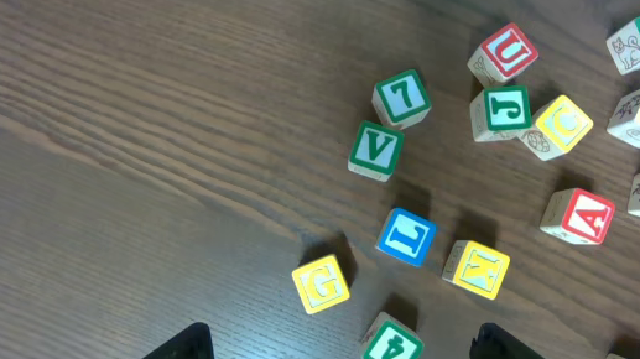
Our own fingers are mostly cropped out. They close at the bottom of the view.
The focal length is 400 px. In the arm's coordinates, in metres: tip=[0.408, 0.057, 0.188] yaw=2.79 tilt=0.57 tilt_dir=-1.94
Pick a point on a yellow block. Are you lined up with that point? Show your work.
Yellow block: pixel (318, 277)
Going straight down, the gripper lands at: (333, 286)
Gap right in the image ≈ -0.009 m
Gap up in the image ≈ 0.005 m
Image right, in the arm's axes = (cos(yaw), sin(yaw)) = (cos(2.79), sin(2.79)) = (-0.939, 0.344)
Image up, in the arm's axes = (-sin(yaw), cos(yaw)) = (-0.344, -0.939)
Move = gap right × image right + gap up × image up = -0.009 × (-0.939, 0.344) + 0.005 × (-0.344, -0.939) = (0.007, -0.008) m
Goal = tip + move = (0.408, 0.057) + (0.007, -0.008) = (0.415, 0.049) m
Length of the move = √(0.007² + (-0.008)²) = 0.011 m
Lined up (within 0.02 m)? 0.011 < 0.02, so yes
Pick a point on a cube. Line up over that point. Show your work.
Cube: pixel (505, 53)
Going straight down, the gripper lands at: (333, 286)
Gap right in the image ≈ 0.114 m
Gap up in the image ≈ 0.157 m
Image right, in the arm's axes = (cos(yaw), sin(yaw)) = (cos(2.79), sin(2.79)) = (-0.939, 0.344)
Image up, in the arm's axes = (-sin(yaw), cos(yaw)) = (-0.344, -0.939)
Move = gap right × image right + gap up × image up = 0.114 × (-0.939, 0.344) + 0.157 × (-0.344, -0.939) = (-0.161, -0.108) m
Goal = tip + move = (0.408, 0.057) + (-0.161, -0.108) = (0.247, -0.051) m
Length of the move = √((-0.161)² + (-0.108)²) = 0.194 m
Lined up before the move (within 0.02 m)? 0.194 ≥ 0.02, so no
